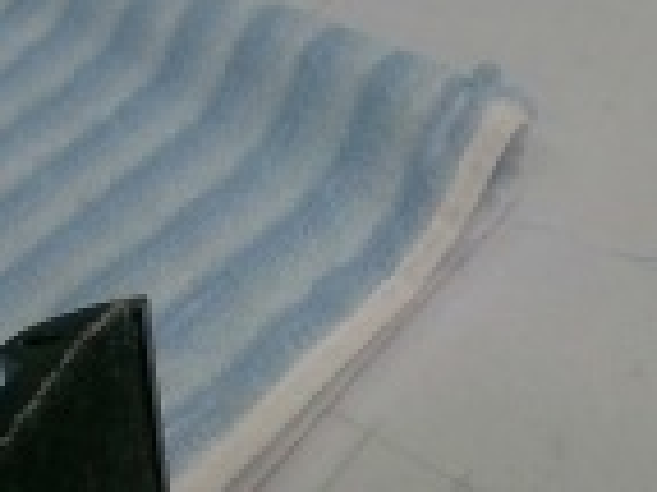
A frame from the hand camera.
Pixel 282,374 vs pixel 80,172: is the first one nearer the camera? -> yes
Estimate how far pixel 282,374 lies from pixel 287,57 in the physical scene. Reply in plain English. -> Just about 8.6 cm.
Say the depth of pixel 236,204. Reply in plain English. -> It's 22.5 cm away.
50 cm — is pixel 645,75 closer than that to the camera? -> yes
